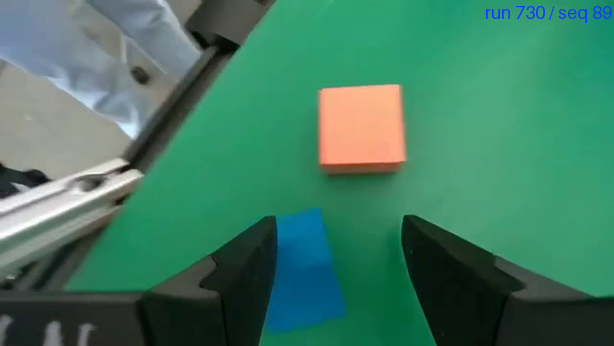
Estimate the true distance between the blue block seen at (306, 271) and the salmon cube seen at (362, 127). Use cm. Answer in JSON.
{"result_cm": 5.8}

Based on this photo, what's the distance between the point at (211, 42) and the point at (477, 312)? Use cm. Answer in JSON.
{"result_cm": 16.7}

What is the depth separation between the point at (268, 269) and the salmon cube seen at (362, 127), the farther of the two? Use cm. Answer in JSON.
{"result_cm": 2.9}

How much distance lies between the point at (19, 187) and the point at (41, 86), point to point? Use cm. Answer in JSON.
{"result_cm": 126.5}

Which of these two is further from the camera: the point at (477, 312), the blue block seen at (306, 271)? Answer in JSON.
{"result": "blue block seen at (306, 271)"}

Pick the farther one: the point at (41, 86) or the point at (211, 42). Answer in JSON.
{"result": "point at (41, 86)"}

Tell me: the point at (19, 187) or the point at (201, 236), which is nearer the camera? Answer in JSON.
{"result": "point at (201, 236)"}

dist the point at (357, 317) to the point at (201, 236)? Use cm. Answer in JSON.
{"result_cm": 7.1}

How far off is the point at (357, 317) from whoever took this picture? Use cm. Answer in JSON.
{"result_cm": 11.5}

